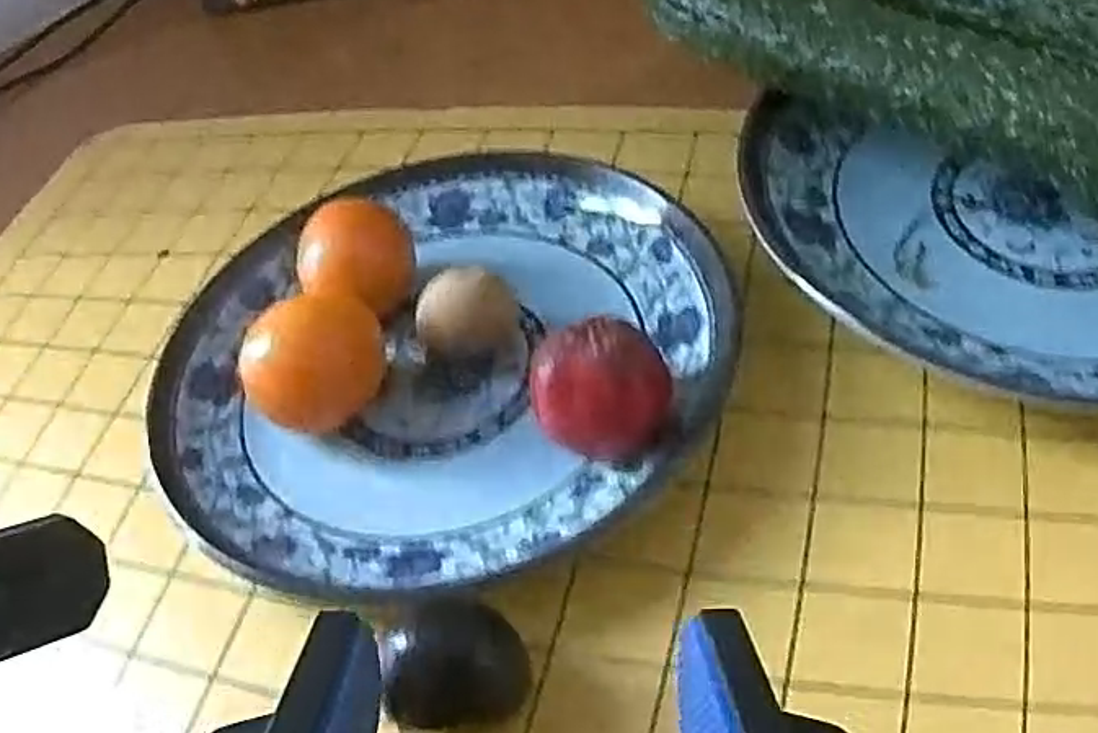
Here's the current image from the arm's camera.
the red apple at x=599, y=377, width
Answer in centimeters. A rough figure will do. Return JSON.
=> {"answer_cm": 3}
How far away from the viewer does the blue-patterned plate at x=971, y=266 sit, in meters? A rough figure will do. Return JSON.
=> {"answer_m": 0.24}
